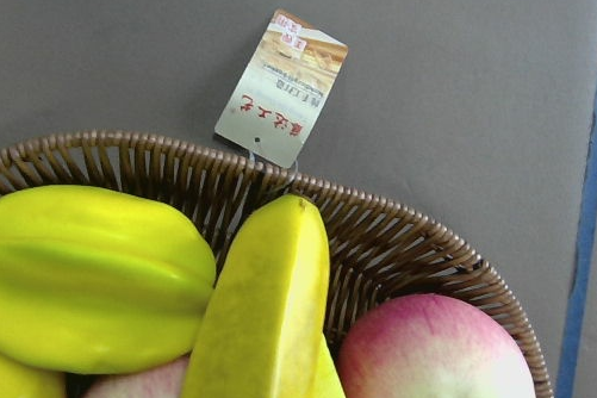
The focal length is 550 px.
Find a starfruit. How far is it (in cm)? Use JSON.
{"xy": [82, 279], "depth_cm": 19.7}
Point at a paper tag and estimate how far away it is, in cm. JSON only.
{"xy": [273, 109], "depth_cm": 26.8}
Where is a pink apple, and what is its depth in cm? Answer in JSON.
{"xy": [431, 371], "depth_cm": 20.1}
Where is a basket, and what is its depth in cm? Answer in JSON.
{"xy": [390, 252], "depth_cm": 25.9}
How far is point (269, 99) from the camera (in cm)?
26.9
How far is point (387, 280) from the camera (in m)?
0.268
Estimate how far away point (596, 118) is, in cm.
30.0
